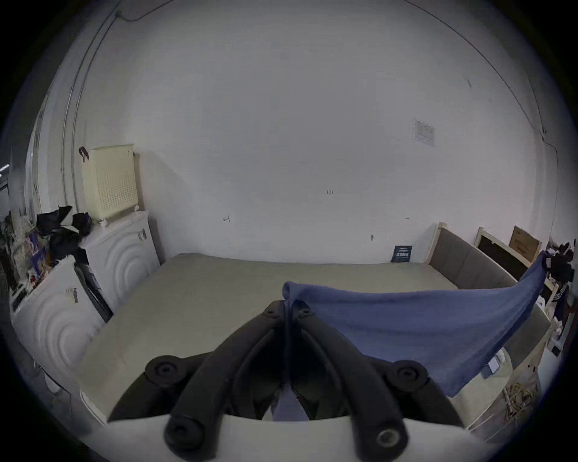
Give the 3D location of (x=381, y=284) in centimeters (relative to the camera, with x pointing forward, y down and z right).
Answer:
(89.6, 31.5, 55.1)

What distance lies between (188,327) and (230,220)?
0.69 metres

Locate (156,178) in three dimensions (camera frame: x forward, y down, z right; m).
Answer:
(0.955, -0.386, -0.958)

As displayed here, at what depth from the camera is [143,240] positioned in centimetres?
89.3

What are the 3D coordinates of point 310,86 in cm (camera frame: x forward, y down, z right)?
(74.5, -83.4, 12.0)

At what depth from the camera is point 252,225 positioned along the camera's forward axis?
106.8cm

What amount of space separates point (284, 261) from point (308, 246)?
0.643ft

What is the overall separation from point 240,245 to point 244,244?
3.0cm

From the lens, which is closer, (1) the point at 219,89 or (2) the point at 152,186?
(1) the point at 219,89

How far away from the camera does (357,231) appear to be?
1.07 metres

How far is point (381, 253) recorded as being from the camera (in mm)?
1131

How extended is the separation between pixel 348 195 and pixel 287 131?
523 millimetres

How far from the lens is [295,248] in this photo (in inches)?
43.93

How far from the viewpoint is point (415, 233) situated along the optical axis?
3.516ft

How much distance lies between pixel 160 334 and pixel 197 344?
18.9 centimetres

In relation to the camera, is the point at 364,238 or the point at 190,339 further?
the point at 364,238

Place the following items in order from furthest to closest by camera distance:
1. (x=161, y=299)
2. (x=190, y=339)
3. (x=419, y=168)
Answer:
(x=419, y=168), (x=161, y=299), (x=190, y=339)

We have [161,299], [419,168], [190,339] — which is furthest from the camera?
[419,168]

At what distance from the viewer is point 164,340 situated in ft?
1.55

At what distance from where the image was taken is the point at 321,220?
1048 millimetres

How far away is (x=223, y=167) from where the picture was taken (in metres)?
0.94

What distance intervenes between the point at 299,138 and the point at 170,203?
971 millimetres

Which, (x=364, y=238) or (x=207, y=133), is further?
(x=364, y=238)
